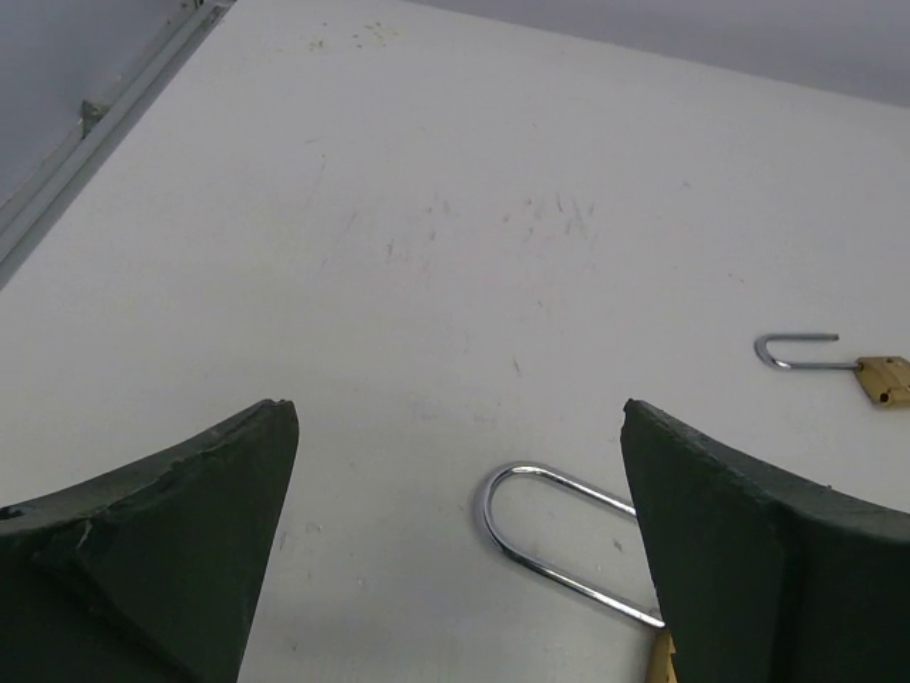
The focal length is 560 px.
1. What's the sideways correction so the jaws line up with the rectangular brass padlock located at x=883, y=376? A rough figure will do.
22 centimetres right
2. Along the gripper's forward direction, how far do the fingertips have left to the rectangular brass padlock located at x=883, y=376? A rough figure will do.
9 centimetres
